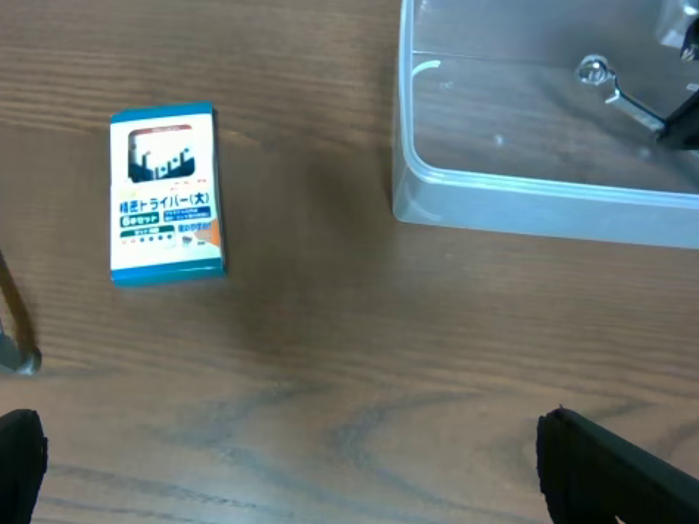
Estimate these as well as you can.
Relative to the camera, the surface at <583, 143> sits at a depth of 40.7cm.
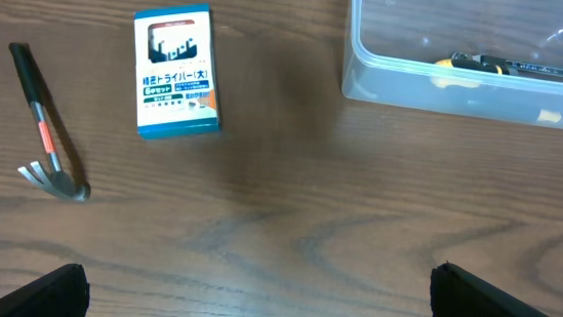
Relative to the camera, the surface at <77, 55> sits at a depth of 34.6cm.
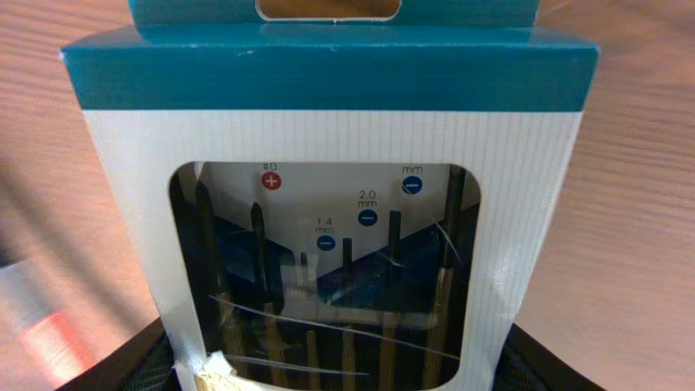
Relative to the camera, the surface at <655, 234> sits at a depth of 14.5cm.
